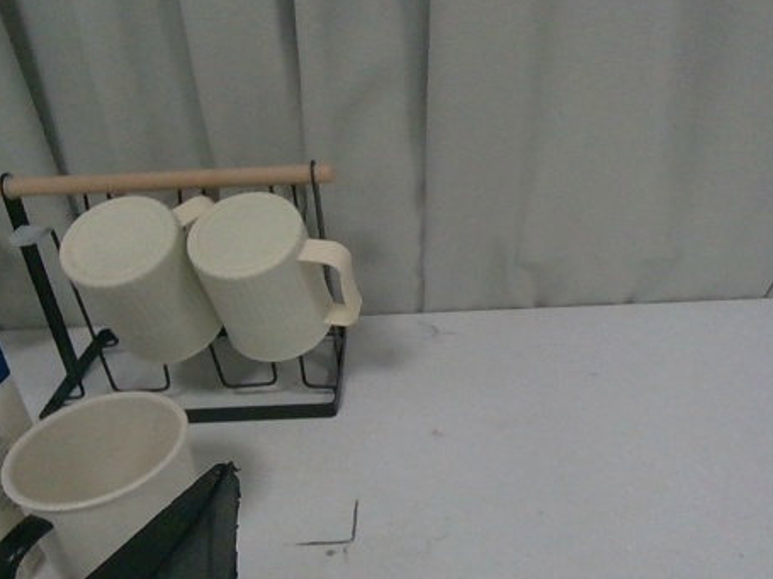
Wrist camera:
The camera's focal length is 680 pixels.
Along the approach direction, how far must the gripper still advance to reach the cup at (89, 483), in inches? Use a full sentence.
The forward distance from the fingertips along the gripper's pointing direction to the cup at (89, 483) is 8.7 in.
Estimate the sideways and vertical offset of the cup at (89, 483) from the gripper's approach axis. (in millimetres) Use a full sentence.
The in-plane displacement from the gripper axis to the cup at (89, 483) amounts to 214 mm to the left and 219 mm down.
